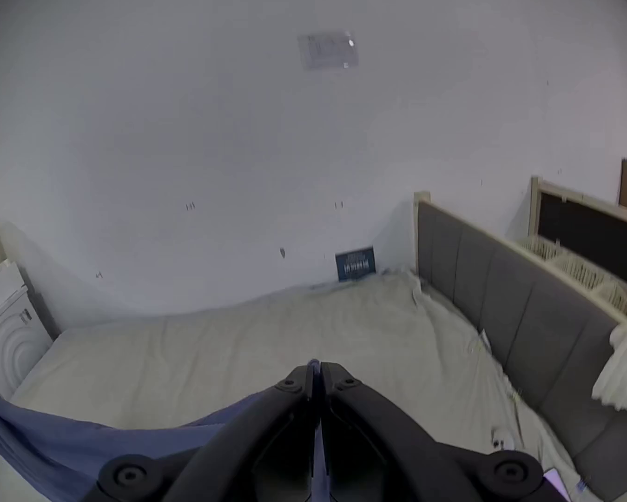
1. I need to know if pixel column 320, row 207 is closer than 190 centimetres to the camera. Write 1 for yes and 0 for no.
1
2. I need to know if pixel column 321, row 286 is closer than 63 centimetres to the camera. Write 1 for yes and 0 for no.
0
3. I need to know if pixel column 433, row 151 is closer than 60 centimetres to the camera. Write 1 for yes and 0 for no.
0
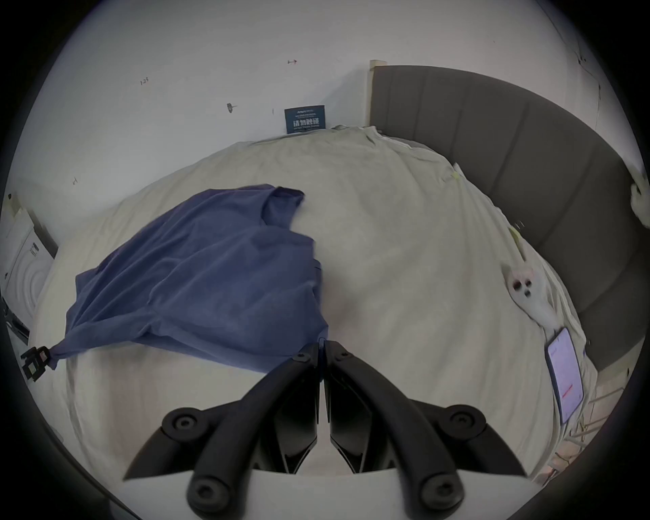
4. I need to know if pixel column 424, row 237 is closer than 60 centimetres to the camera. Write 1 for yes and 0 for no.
1
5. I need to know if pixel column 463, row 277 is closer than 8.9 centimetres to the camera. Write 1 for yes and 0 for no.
0
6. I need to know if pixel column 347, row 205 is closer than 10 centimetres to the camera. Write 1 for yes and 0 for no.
0
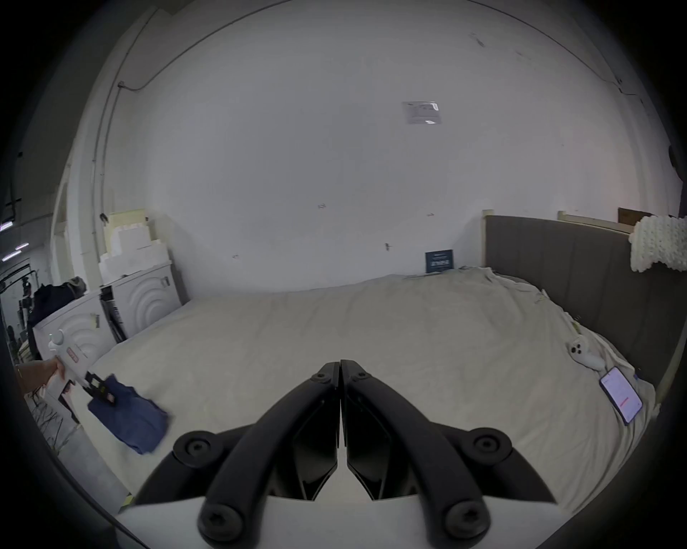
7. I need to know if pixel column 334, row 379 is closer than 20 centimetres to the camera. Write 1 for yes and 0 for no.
1
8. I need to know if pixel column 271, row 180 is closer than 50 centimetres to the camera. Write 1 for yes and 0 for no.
0
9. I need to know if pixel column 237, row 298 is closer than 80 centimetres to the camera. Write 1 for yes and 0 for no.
0
